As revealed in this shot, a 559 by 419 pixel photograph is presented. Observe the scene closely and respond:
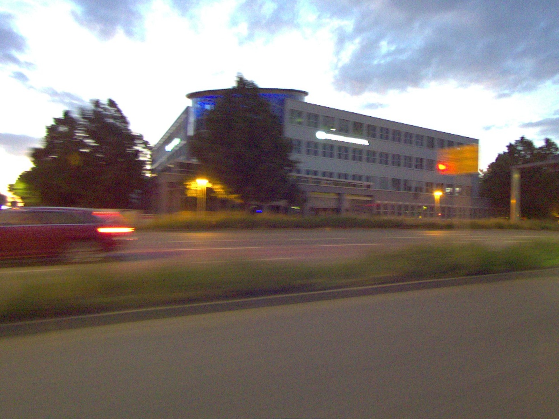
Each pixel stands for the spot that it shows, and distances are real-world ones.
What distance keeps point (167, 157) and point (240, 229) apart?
4397 centimetres

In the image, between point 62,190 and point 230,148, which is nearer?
point 230,148

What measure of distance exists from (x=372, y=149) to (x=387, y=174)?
4.53 meters

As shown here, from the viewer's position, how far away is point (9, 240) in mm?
8518

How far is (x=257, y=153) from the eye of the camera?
28259 millimetres

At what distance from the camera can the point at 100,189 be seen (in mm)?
32992

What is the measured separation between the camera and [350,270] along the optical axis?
6.77 metres

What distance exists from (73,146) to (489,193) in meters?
66.8

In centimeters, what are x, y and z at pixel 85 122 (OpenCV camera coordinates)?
(-1841, -797, 3360)

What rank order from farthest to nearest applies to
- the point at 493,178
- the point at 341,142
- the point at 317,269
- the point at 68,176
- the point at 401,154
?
the point at 493,178, the point at 401,154, the point at 341,142, the point at 68,176, the point at 317,269

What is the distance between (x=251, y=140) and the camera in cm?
3202

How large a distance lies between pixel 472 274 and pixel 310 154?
45.6 m

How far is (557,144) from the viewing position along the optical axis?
154 feet

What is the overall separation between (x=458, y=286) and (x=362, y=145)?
45.2m

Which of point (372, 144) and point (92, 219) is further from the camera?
point (372, 144)

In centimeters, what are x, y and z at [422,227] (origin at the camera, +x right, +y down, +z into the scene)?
(1254, 148, 2952)

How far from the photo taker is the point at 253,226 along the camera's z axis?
24.1 m

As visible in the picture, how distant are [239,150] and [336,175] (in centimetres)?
2328

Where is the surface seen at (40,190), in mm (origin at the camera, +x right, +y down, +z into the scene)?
(-22547, -1688, 33531)

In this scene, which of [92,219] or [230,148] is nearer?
[92,219]

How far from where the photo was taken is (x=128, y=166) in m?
32.1

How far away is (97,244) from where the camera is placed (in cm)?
941

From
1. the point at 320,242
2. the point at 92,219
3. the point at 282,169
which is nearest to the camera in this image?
the point at 92,219
